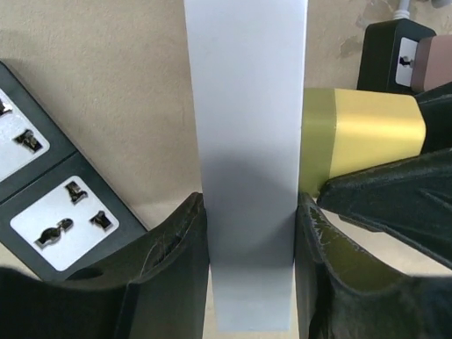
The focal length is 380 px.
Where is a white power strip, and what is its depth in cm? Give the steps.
Location: (73, 204)
Edge pixels: (43, 197), (87, 252)
Span in the image = √((87 − 43)² + (252 − 197)²) = 70 px
Physical span ≈ 3.3 cm
Distance from the camera = focal length × physical span ÷ span in the image = 380 × 3.3 ÷ 70 = 17.9 cm
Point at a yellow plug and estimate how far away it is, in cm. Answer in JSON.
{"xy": [362, 125], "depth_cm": 13.5}
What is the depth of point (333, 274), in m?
0.070
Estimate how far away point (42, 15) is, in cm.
18.7
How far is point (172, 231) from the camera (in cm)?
9.9
